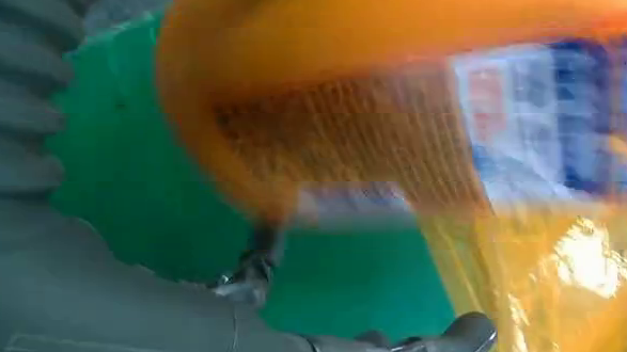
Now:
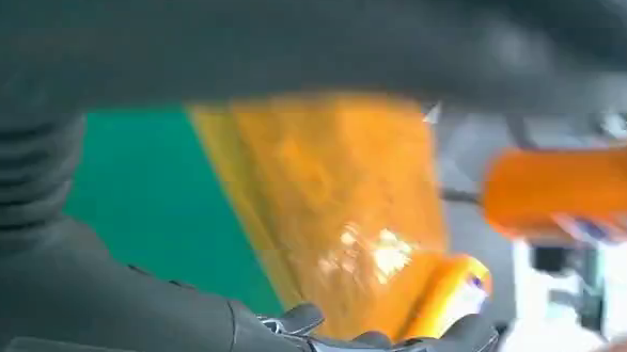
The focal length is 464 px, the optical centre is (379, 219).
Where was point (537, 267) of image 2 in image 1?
out of view
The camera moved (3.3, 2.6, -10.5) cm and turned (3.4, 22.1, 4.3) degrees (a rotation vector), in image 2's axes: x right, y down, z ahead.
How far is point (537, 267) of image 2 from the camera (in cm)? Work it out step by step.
Same point in image 1: out of view, so can't triangulate
Depth by eye ≈ 148.1 cm
